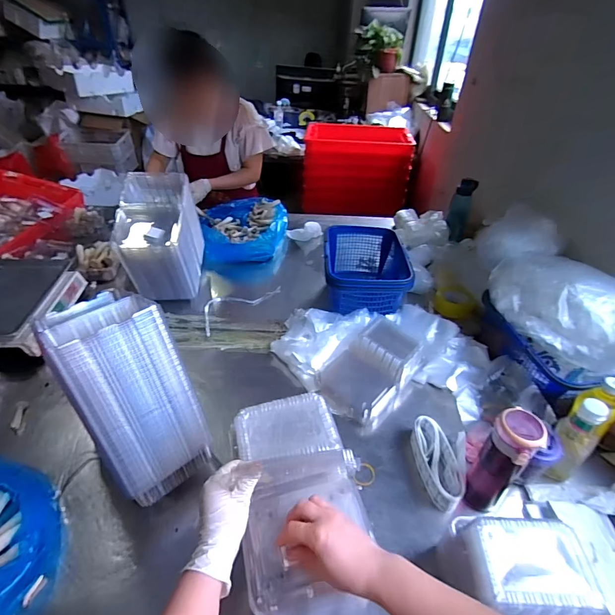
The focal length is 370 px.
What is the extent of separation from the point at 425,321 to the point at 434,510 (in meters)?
0.471

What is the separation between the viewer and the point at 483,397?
852 millimetres

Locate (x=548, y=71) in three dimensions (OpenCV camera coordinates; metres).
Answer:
(0.752, -0.738, 1.161)

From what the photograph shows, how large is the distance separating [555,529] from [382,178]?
1.730 metres

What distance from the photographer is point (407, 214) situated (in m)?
1.464

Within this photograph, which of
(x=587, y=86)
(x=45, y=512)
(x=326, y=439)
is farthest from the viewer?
(x=587, y=86)

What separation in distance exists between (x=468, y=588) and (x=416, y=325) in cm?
59.5

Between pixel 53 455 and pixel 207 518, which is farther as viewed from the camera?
pixel 53 455

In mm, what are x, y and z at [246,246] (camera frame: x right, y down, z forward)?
(-209, -209, 1279)

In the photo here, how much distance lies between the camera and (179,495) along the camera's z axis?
71.7 centimetres

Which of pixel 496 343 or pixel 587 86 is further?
pixel 587 86

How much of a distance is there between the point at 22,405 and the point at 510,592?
0.949 metres

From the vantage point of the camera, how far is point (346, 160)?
6.429 ft

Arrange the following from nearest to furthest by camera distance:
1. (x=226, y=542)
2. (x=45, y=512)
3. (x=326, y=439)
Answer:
(x=226, y=542)
(x=326, y=439)
(x=45, y=512)

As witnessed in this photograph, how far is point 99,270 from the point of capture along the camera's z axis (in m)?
1.156

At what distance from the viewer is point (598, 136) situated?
3.334ft

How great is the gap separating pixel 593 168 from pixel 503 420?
865mm

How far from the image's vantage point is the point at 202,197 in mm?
1394

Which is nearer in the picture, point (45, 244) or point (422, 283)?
point (422, 283)

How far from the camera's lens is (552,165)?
1180 millimetres

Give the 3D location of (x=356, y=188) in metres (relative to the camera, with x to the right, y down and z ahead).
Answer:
(0.266, -0.648, 2.027)

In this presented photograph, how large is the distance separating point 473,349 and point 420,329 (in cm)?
13.8

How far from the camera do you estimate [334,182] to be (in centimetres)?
204.2
